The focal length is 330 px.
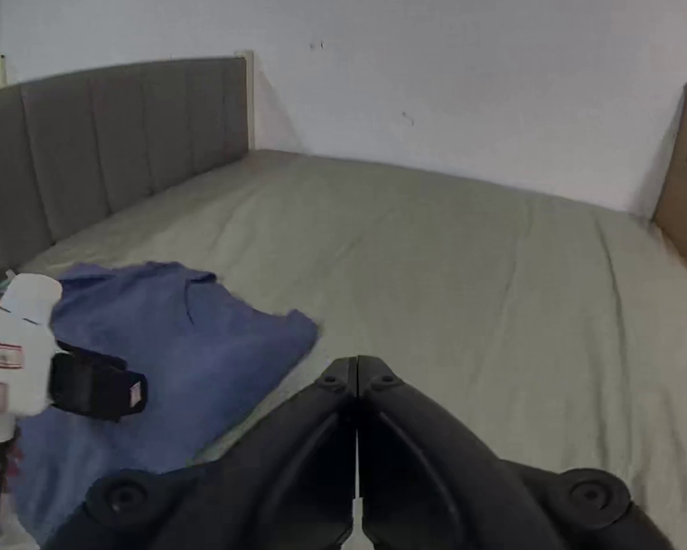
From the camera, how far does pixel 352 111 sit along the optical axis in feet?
3.351

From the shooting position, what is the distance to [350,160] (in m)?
1.077

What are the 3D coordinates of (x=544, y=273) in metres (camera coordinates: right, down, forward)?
(0.372, 0.008, 0.547)

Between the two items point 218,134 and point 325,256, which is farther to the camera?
point 218,134

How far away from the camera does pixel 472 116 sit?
0.900m

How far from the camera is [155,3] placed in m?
0.975

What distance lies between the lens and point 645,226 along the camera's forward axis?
2.501 ft

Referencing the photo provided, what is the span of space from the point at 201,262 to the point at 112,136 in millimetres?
429

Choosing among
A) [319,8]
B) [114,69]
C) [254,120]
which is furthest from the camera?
[254,120]

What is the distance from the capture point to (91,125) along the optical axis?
553mm

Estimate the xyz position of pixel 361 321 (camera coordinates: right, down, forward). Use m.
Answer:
(0.024, 0.063, 0.446)

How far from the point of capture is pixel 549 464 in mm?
265

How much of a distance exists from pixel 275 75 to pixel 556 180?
1042 millimetres

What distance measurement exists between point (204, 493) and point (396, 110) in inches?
43.20

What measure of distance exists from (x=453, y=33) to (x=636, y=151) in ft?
2.355

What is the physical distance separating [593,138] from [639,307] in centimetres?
64.1

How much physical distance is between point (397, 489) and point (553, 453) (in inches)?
12.38

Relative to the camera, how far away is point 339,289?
50.1 cm

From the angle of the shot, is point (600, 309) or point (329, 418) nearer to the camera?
point (329, 418)

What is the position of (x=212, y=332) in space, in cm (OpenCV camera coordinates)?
(-17.1, 7.8, 41.3)

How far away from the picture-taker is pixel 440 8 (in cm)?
74.1

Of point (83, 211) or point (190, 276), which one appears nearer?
point (190, 276)

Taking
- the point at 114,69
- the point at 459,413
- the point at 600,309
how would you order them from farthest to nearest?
the point at 114,69 > the point at 600,309 > the point at 459,413
